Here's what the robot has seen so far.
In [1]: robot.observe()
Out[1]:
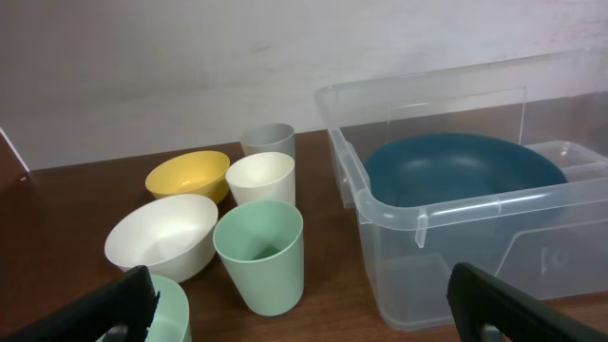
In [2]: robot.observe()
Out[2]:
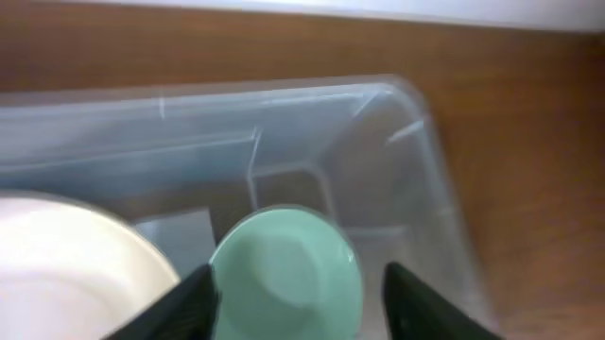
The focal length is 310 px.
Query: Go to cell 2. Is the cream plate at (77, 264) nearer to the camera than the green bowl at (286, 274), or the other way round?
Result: That's the cream plate.
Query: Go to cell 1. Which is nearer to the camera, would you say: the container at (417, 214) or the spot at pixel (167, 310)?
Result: Pretty sure it's the container at (417, 214).
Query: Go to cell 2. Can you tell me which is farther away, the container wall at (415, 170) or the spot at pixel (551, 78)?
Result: It would be the spot at pixel (551, 78).
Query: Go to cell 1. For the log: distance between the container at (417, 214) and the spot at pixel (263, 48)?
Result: Around 0.461 metres, point to point.
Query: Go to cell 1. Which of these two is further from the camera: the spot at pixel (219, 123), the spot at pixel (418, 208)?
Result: It would be the spot at pixel (219, 123).
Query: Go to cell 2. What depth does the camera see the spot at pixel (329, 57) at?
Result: Its depth is about 0.361 metres.
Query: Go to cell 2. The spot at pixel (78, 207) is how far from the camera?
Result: The spot at pixel (78, 207) sits about 0.176 metres away.
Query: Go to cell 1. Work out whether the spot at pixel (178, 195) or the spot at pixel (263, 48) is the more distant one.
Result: The spot at pixel (263, 48) is the more distant one.
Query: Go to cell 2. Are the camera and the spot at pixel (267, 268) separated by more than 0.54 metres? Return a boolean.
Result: false
